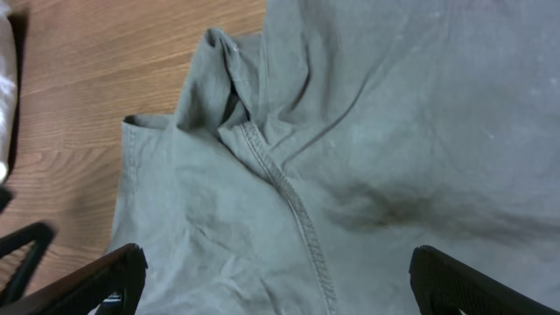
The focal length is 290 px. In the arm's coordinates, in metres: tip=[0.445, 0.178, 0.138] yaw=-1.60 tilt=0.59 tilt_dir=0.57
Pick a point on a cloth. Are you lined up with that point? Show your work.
Cloth: pixel (354, 144)
Going straight down, the gripper lands at: (343, 207)
Offset right in the image ≈ 0.011 m
Offset up in the image ≈ 0.051 m
Image right, in the arm's axes = (cos(yaw), sin(yaw)) = (cos(-1.60), sin(-1.60)) = (-0.029, -1.000)
Image up, in the arm's axes = (-sin(yaw), cos(yaw)) = (1.000, -0.029)
Move = offset right × image right + offset up × image up = 0.011 × (-0.029, -1.000) + 0.051 × (1.000, -0.029) = (0.051, -0.012) m
Target = tip + move = (0.445, 0.178) + (0.051, -0.012) = (0.496, 0.166) m
Length of the move = √(0.051² + (-0.012)²) = 0.052 m
Lined up (within 0.02 m)? 0.052 ≥ 0.02, so no
